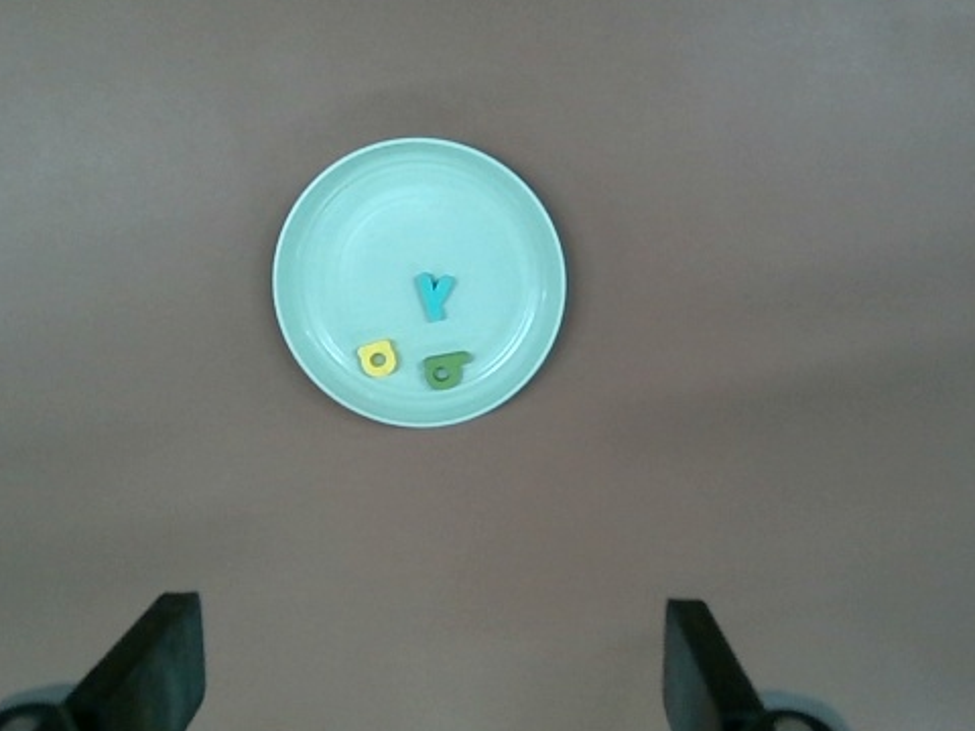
Q: Estimate the blue plate's real width, not how big it looks in the image. Give it in mm.
A: Best guess: 198 millimeters.
Q: Depth estimate for the blue plate, please. Give it in mm.
A: Maybe 549 millimeters.
